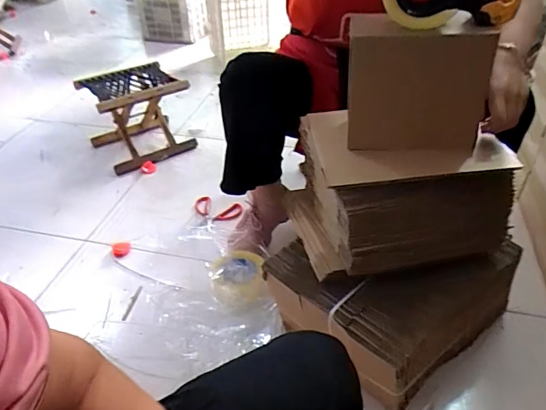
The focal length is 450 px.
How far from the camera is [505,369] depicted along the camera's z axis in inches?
34.96

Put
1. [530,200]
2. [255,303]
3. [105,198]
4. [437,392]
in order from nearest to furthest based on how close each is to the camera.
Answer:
[437,392] < [255,303] < [530,200] < [105,198]

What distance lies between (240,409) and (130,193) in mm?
1126

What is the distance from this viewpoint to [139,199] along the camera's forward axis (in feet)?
4.654

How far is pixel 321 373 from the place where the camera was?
17.87 inches

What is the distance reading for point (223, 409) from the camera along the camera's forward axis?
1.471 feet

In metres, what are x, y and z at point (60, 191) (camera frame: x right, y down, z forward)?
(-0.777, -0.049, 1.625)

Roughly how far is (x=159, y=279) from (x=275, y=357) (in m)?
0.708

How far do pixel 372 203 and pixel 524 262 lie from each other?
0.504 metres

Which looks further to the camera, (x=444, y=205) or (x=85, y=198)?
(x=85, y=198)

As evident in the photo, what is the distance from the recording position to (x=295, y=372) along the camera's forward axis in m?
0.459

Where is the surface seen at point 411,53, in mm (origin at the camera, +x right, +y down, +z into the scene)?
(216, -237, 698)

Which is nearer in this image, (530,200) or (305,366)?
(305,366)

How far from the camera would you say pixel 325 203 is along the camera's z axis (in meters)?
0.818

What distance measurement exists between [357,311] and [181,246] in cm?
54.4

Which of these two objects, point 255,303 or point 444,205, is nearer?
point 444,205

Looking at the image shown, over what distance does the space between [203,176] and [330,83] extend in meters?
0.504

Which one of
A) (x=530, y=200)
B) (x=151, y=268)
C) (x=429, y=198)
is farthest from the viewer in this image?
(x=530, y=200)

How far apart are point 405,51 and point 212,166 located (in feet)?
2.765

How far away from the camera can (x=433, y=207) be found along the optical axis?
70.6cm

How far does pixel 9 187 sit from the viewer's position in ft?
5.732

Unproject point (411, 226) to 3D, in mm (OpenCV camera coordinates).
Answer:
(223, 34, 717)

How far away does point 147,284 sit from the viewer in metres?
1.112
